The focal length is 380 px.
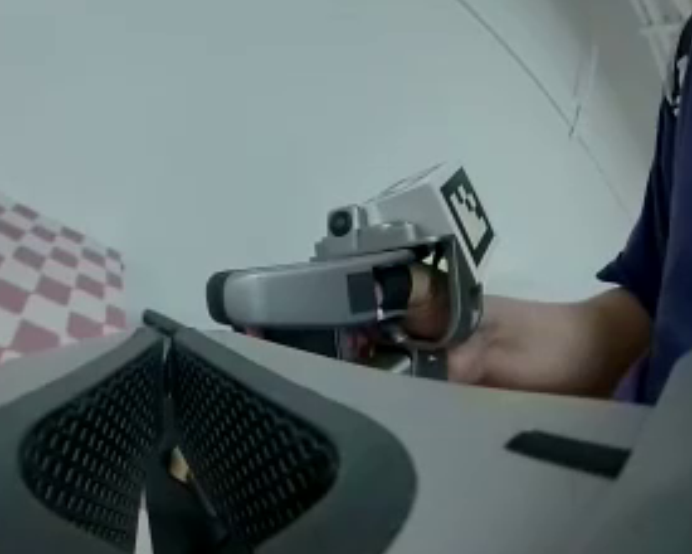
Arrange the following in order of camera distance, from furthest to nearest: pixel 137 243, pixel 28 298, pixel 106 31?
1. pixel 137 243
2. pixel 106 31
3. pixel 28 298

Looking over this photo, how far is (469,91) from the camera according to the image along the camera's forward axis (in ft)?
4.748

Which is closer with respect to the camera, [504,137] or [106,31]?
[106,31]

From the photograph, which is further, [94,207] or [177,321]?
[177,321]

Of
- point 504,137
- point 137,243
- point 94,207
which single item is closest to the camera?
point 94,207

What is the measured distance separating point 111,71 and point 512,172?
164.8 cm

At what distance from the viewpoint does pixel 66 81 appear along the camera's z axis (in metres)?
0.676

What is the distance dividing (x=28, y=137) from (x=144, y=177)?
0.339 m

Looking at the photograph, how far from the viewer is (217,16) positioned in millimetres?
833

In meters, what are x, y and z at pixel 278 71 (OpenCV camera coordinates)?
(-0.159, -0.578, 0.992)

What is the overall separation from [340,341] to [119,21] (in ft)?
3.175

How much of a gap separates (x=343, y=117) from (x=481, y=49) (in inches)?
28.72

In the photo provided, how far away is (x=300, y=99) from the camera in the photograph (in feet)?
3.488

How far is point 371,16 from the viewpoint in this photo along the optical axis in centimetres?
110.3

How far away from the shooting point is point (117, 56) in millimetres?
724

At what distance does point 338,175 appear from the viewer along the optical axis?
1.227 m

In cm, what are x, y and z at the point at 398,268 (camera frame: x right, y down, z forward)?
(2.8, -0.4, 22.2)

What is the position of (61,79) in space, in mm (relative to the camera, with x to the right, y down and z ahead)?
(-679, -467, 666)

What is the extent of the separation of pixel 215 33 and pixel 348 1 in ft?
1.546

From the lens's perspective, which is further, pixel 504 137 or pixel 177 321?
pixel 504 137

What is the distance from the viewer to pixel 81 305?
0.569 metres

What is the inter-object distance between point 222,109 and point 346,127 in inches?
16.26

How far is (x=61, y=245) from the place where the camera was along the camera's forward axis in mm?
709
